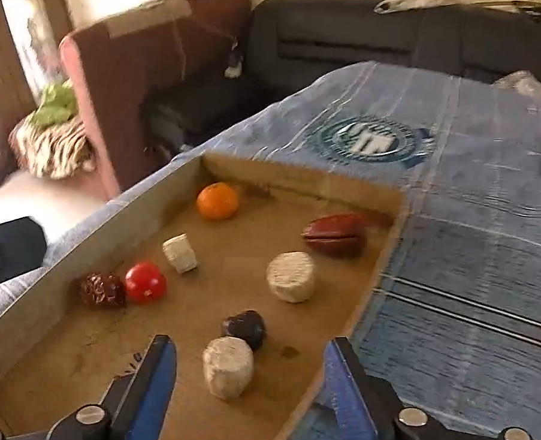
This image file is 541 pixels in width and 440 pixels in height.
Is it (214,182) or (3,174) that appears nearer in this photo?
(214,182)

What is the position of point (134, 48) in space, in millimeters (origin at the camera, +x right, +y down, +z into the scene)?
(-542, -715, 1321)

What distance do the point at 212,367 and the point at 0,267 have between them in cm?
11.5

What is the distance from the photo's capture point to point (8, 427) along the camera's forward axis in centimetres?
16.7

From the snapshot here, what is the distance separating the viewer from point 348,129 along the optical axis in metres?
0.448

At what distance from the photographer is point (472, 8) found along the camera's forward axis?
3.382ft

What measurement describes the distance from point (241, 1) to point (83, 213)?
4.542 feet

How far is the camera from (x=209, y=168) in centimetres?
35.8

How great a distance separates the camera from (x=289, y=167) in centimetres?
31.4

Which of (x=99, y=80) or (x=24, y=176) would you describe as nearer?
(x=99, y=80)

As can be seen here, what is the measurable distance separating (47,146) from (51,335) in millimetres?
2019

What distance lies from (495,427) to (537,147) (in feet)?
1.260

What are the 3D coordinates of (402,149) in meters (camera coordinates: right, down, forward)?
(0.151, -0.082, 0.398)

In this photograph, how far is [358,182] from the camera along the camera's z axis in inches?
11.14

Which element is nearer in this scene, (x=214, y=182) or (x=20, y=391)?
(x=20, y=391)

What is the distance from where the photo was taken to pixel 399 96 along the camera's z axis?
528mm

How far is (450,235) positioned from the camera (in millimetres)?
272

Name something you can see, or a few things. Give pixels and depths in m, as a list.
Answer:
- counter [493, 255]: 0.248 m
